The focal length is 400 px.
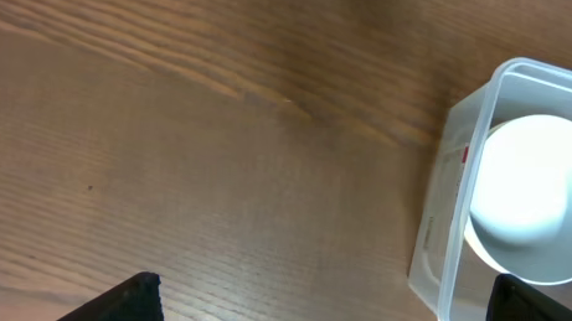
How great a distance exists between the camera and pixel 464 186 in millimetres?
231

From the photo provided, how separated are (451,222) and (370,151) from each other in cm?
11.4

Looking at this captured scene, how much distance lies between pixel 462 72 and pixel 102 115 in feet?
0.997

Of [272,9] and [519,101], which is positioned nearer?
[519,101]

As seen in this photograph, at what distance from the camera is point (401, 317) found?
324 mm

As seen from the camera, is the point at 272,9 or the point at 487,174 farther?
the point at 272,9

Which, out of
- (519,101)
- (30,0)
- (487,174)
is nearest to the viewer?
(519,101)

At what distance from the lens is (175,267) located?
32.5 centimetres

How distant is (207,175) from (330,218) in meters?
0.105

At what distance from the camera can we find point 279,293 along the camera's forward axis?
32.4 centimetres

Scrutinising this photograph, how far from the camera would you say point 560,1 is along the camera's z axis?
0.349 m

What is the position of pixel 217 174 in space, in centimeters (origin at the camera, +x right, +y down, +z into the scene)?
(-5.4, 1.1, 33.1)

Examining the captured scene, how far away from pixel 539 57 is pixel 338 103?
0.627ft

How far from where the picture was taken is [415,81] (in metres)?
0.340

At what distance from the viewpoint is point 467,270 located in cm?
32.8

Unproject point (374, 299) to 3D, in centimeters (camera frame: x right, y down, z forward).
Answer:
(7.2, 11.3, 32.5)

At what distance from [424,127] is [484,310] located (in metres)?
0.162

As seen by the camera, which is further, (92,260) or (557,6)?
(557,6)

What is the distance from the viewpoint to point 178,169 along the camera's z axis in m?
0.331

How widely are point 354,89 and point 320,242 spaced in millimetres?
130

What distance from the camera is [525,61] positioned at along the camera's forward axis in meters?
0.244

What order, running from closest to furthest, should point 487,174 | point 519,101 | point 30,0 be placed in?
point 519,101
point 487,174
point 30,0

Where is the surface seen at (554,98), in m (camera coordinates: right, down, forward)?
(0.189, -0.044, 0.267)
